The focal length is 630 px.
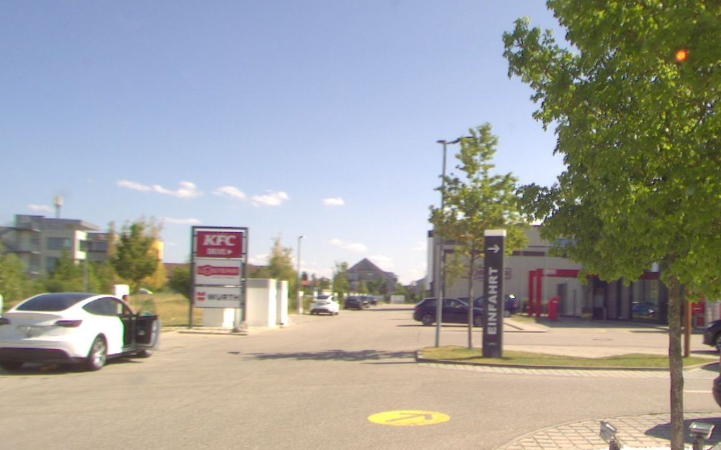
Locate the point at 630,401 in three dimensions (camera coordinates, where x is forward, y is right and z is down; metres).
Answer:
(9.22, 4.21, 2.64)

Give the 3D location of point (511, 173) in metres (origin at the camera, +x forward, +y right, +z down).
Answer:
(17.04, 4.13, -1.37)

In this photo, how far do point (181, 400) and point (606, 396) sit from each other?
21.8 ft

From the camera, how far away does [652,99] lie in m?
2.82

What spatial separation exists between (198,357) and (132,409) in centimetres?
803

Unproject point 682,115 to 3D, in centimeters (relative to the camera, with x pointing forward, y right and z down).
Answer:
(292, 155, -52)

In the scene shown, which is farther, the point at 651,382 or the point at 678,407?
the point at 651,382

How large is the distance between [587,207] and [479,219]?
11.8 metres

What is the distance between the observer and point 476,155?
17.4 meters

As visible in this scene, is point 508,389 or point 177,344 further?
point 177,344

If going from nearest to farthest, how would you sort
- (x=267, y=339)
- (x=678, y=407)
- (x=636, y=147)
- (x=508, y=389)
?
(x=636, y=147) < (x=678, y=407) < (x=508, y=389) < (x=267, y=339)

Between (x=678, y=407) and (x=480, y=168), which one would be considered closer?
(x=678, y=407)

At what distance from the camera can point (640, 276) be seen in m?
4.38

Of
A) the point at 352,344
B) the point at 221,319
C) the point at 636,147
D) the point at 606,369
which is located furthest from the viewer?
the point at 221,319

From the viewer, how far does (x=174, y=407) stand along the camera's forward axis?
9.08 metres

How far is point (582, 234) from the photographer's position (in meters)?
4.83

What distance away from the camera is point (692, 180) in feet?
9.38

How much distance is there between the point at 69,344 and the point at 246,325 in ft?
45.3

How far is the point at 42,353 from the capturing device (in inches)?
539

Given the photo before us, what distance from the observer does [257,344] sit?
2132 cm

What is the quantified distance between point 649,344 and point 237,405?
17984mm

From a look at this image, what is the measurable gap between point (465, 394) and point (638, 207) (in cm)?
719

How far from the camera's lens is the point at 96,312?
49.2 ft
